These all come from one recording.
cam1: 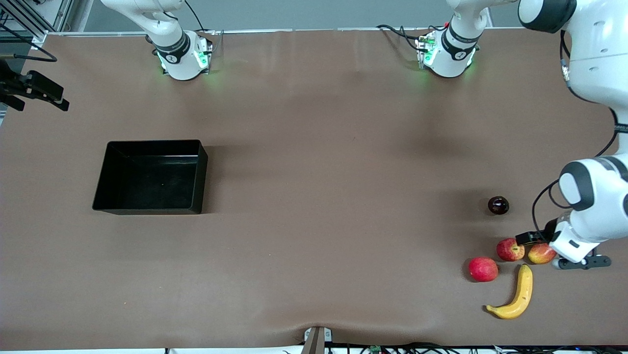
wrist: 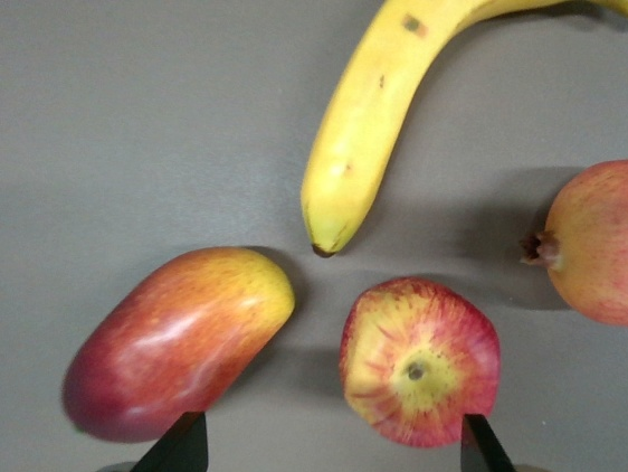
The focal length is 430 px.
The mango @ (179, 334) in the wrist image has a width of 0.06 m.
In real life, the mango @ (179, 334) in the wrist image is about 0.11 m long.
